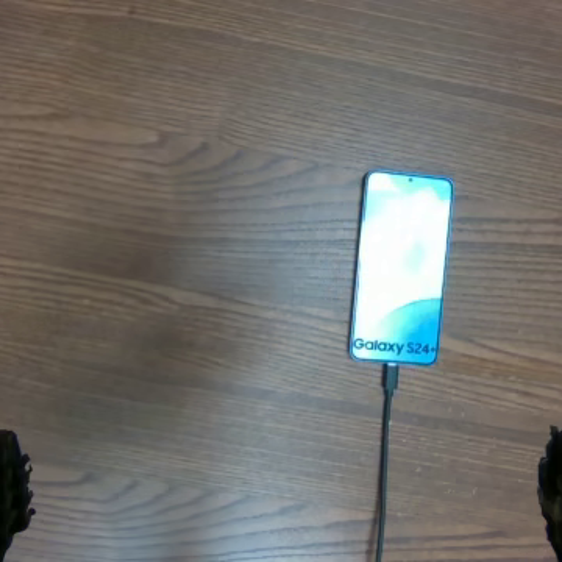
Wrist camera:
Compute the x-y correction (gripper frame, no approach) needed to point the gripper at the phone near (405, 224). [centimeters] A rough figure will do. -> 11 cm right, then 7 cm down.
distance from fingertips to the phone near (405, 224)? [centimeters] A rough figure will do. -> 35 cm.
